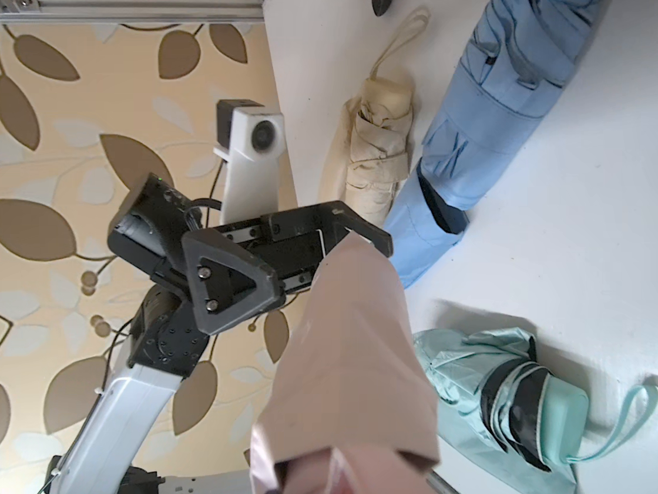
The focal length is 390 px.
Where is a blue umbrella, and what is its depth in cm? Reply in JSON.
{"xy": [523, 51], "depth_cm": 23.3}
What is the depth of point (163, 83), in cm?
75.1
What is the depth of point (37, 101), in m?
0.68
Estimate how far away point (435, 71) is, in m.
0.34
